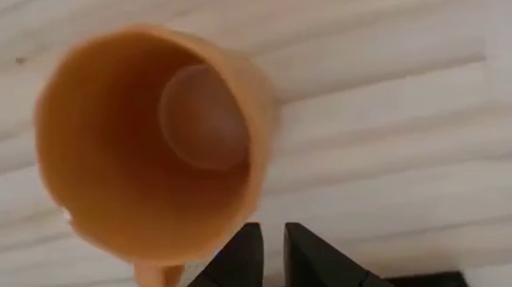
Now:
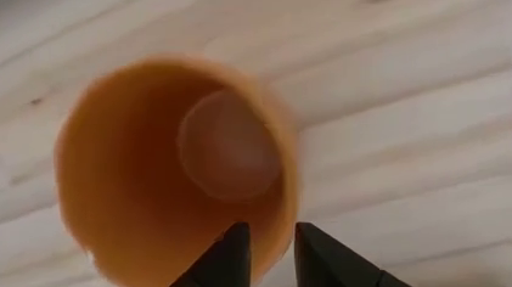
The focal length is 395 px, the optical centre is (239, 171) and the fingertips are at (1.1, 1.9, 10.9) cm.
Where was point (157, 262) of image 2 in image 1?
[133, 224]
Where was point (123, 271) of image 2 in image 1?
[100, 232]
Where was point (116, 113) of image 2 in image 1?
[95, 80]
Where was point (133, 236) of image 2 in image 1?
[109, 199]
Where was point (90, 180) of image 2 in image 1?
[68, 143]
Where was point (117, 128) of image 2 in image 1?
[96, 94]
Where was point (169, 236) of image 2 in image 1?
[145, 201]
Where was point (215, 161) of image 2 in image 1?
[193, 131]
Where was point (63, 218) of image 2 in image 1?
[42, 178]
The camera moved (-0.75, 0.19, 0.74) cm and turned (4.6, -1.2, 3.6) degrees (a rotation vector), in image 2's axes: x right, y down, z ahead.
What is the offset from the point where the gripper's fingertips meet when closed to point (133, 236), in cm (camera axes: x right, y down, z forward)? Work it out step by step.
In image 1: (109, 199)
Lens distortion: small
Corrected for the turn = (109, 199) rotated by (-4.6, 1.2, -3.6) degrees = (120, 239)
Parallax in x = 120 - 133 = -13 px
Pixels from centre = 120 - 239 = -119 px
Depth = (focal length × move right - pixels from centre × move ahead) / parallax = (395 × (-0.75) - (-119) × 0.74) / (-13) = (-296.25 - (-88.06)) / (-13) = -208.19 / (-13) = 16.0 cm
Right of the camera = (x - centre x) × depth / focal length = (133 - 239) × 16.0 / 395 = -4.3 cm
Down from the camera = (y - centre y) × depth / focal length = (236 - 171) × 16.0 / 395 = 2.6 cm
From the fingertips = (right, down, depth) - fingertips = (-4.3, 2.6, 16.0) - (1.1, 1.9, 10.9) = (-5.4, 0.7, 5.1) cm
Between the fingers? no
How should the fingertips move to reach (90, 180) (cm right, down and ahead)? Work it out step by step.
In image 1: (68, 143)
Lens distortion: small
Corrected for the turn = (68, 143) rotated by (-4.6, 1.2, -3.6) degrees = (78, 185)
Parallax in x = 78 - 90 = -12 px
Pixels from centre = 78 - 239 = -161 px
Depth = (focal length × move right - pixels from centre × move ahead) / parallax = (395 × (-0.75) - (-161) × 0.74) / (-12) = (-296.25 - (-119.14)) / (-12) = -177.11 / (-12) = 14.8 cm
Right of the camera = (x - centre x) × depth / focal length = (90 - 239) × 14.8 / 395 = -5.6 cm
Down from the camera = (y - centre y) × depth / focal length = (180 - 171) × 14.8 / 395 = 0.3 cm
From the fingertips = (right, down, depth) - fingertips = (-5.6, 0.3, 14.8) - (1.1, 1.9, 10.9) = (-6.7, -1.6, 3.9) cm
Between the fingers? no
